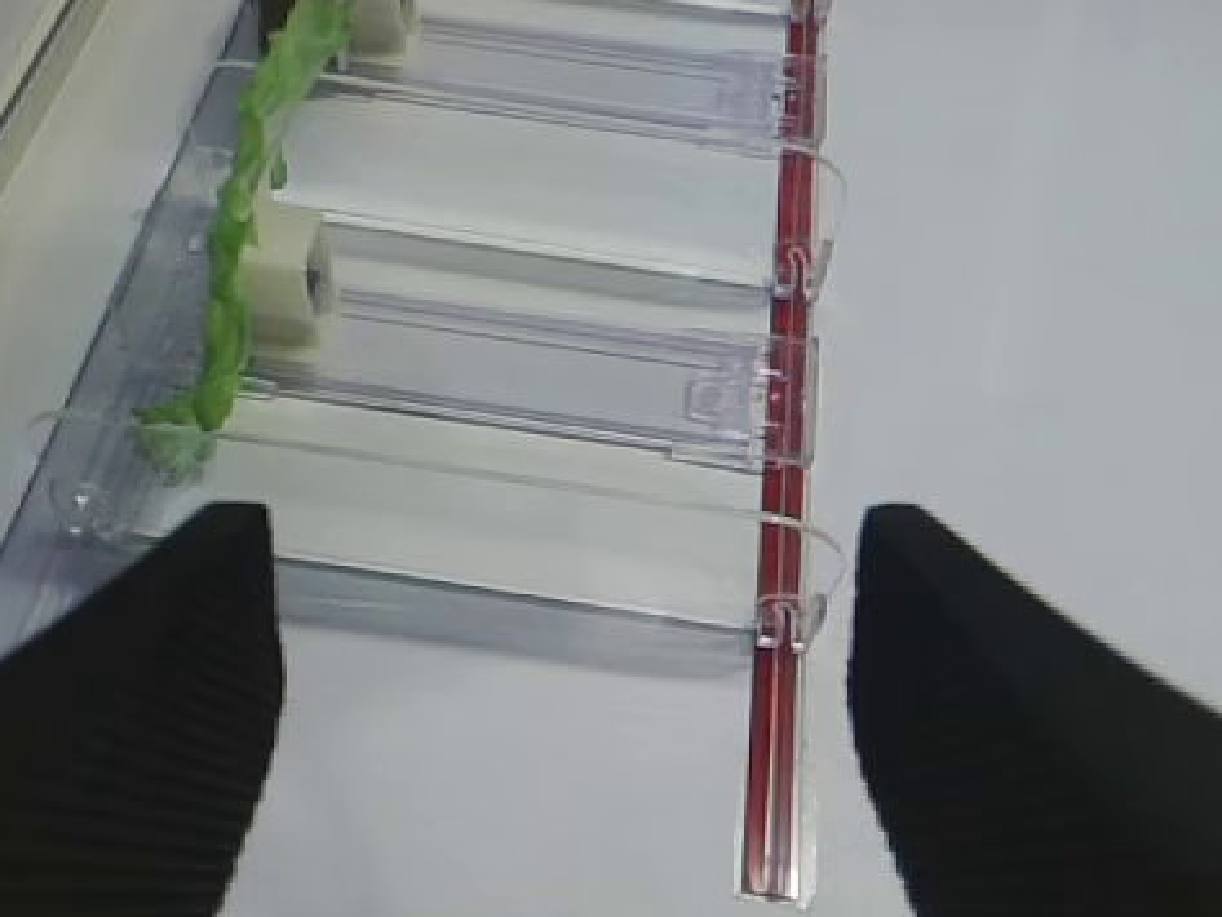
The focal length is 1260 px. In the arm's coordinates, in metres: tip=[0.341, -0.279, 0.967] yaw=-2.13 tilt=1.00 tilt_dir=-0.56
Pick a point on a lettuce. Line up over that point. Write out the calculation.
Lettuce: pixel (246, 220)
Spot straight below the gripper: (557, 909)
Error right in the image ≈ -0.061 m
Error up in the image ≈ 0.101 m
Image right, in the arm's axes = (cos(yaw), sin(yaw)) = (cos(-2.13), sin(-2.13)) = (-0.531, -0.848)
Image up, in the arm's axes = (-sin(yaw), cos(yaw)) = (0.848, -0.531)
Move = error right * image right + error up * image up = -0.061 * (-0.531, -0.848) + 0.101 * (0.848, -0.531) = (0.118, -0.002) m
New position = tip + move = (0.341, -0.279) + (0.118, -0.002) = (0.459, -0.281) m
Length of the move = sqrt(0.118^2 + (-0.002)^2) = 0.118 m
Already lined up (within 0.02 m)? 0.118 >= 0.02, so no
